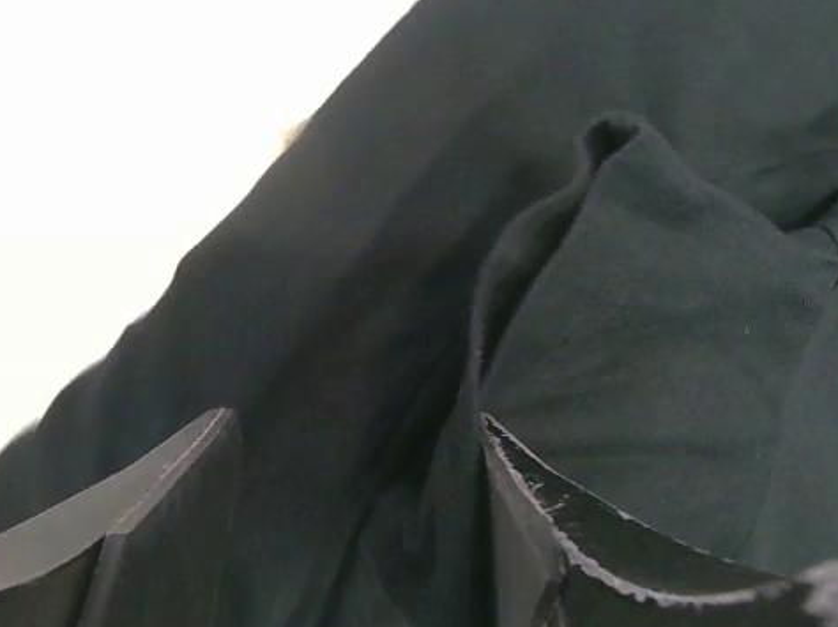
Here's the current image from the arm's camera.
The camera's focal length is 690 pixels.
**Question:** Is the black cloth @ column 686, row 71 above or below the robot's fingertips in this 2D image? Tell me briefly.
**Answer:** The black cloth @ column 686, row 71 appears above the robot's fingertips in the 2D image.

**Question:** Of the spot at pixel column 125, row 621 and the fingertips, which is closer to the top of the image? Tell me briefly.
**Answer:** The fingertips are nearer the top of the image than the spot at pixel column 125, row 621.

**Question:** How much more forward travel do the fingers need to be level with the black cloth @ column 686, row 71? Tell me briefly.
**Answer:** The black cloth: 8.9 cm.

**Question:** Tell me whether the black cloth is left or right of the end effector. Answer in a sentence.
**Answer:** For the black cloth, it's right.

